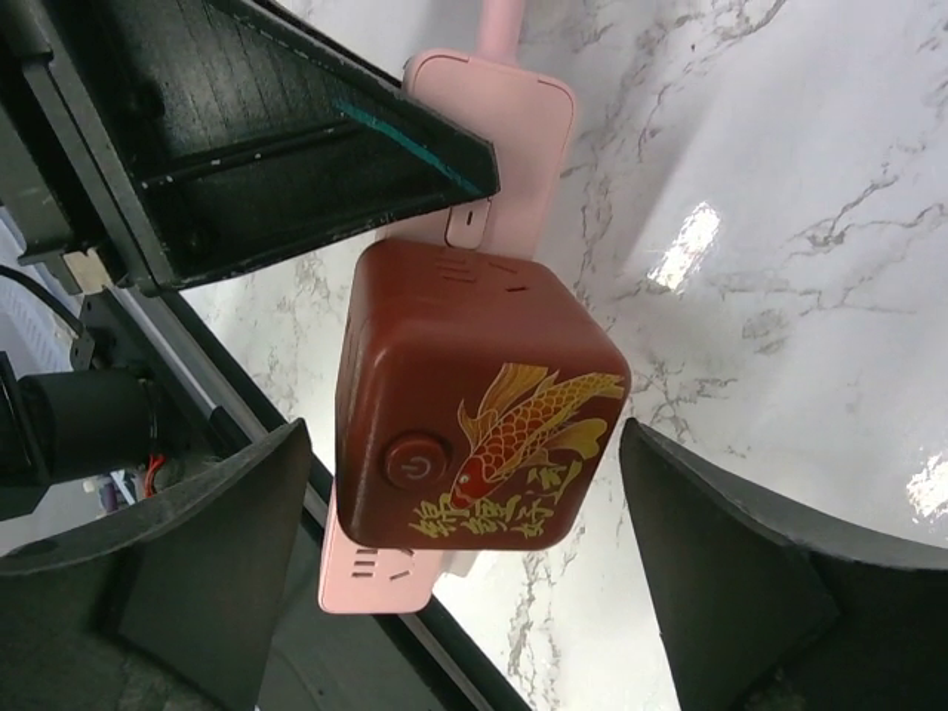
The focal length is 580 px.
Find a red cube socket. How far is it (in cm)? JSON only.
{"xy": [482, 391], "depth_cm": 11.2}
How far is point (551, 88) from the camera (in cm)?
14.3
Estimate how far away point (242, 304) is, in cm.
31.3
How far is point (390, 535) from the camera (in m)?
0.125
